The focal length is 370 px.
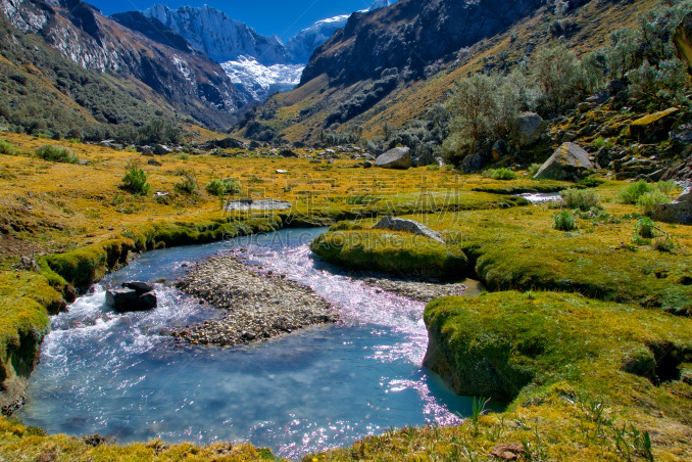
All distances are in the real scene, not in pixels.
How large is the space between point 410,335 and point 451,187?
3523 centimetres

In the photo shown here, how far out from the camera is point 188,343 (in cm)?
1422

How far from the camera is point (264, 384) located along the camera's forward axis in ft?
38.6

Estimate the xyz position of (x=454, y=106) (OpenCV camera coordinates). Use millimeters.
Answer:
(20437, -23471, 69064)

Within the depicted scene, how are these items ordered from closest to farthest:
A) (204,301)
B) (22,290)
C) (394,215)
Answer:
1. (22,290)
2. (204,301)
3. (394,215)

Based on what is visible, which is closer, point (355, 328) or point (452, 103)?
point (355, 328)

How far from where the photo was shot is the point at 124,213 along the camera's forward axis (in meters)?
30.0

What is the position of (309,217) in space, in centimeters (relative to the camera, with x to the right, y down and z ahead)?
(-359, -140, 3628)

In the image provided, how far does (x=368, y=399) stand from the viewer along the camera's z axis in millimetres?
11191

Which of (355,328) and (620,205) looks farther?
(620,205)

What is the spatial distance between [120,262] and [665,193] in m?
38.7

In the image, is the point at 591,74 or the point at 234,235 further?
the point at 591,74

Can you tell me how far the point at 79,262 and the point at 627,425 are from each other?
73.4 feet

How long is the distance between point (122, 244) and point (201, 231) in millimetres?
7041

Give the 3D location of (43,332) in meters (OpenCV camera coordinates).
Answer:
(-10.65, 3.55, 13.06)

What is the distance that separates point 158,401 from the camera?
11.0 metres

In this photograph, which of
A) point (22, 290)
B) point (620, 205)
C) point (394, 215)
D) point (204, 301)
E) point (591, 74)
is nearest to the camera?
point (22, 290)

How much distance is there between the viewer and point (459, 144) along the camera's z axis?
219 feet

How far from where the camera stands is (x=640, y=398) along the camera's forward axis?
331 inches

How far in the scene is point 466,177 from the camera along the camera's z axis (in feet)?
191

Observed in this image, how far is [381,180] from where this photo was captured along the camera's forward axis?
58.5 meters

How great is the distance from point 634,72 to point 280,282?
5480 cm

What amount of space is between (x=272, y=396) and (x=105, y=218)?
23.4 metres
